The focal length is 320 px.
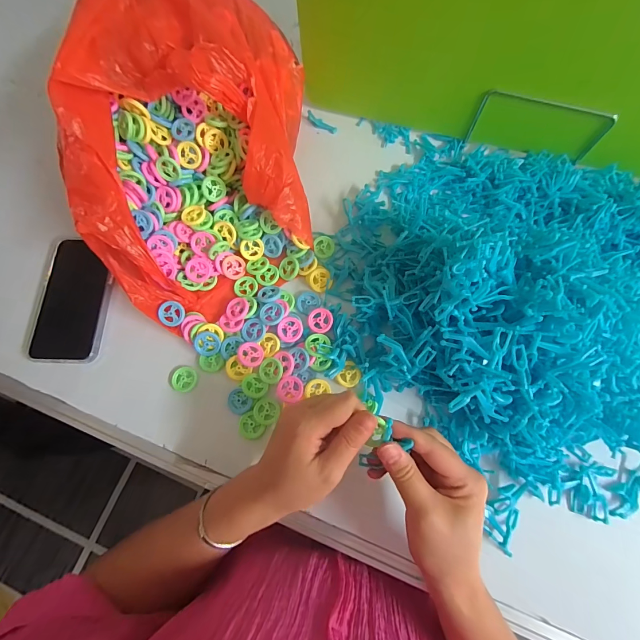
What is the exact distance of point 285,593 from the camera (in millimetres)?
263

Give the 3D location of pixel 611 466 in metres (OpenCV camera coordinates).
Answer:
(0.301, 0.151, 0.334)

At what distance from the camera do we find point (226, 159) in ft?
1.27

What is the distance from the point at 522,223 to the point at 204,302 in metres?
0.41

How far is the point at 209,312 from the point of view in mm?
404

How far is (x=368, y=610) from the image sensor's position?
28.0 centimetres

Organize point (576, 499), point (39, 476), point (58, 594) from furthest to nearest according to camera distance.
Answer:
point (39, 476), point (576, 499), point (58, 594)

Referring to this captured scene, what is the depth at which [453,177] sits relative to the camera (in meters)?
0.44

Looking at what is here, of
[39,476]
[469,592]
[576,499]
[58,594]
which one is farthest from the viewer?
[39,476]

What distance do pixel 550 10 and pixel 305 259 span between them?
49.7cm

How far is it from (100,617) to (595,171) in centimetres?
70.5

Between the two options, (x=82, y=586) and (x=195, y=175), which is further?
(x=195, y=175)

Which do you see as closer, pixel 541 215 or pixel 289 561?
pixel 289 561

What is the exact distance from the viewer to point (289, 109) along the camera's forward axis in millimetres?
419

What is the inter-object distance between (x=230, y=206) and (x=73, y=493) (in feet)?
2.88

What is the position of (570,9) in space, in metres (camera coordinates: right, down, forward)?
(0.344, -0.426, 0.444)

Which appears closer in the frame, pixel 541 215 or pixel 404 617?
pixel 404 617

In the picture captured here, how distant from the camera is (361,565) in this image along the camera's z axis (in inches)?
12.65

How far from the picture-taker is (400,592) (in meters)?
0.32

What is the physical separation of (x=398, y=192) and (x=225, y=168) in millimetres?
228

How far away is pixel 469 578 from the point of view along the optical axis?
240 mm

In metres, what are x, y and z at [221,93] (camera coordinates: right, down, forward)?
(-0.103, -0.236, 0.337)

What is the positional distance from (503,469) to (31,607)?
447 mm
